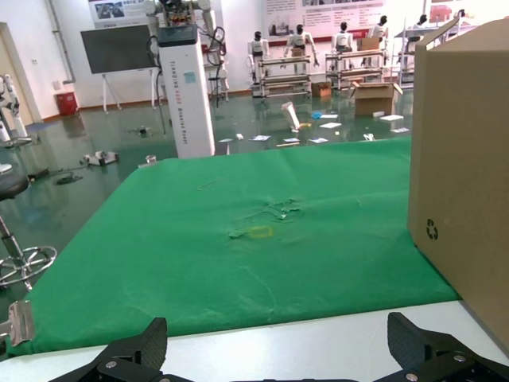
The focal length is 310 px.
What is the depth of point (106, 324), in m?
0.32
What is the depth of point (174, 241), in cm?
46.3
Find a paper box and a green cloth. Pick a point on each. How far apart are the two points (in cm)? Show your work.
Paper box: pixel (371, 43), depth ≈ 540.5 cm
Green cloth: pixel (274, 236), depth ≈ 45.7 cm
Gap in the image plane ≈ 332.4 cm
Depth gap = 540.5 − 45.7 = 494.8 cm
Straight-line distance = √(gap in the image plane² + depth gap²) = √(332.4² + 494.8²) = 596.1 cm
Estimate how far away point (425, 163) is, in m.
0.35
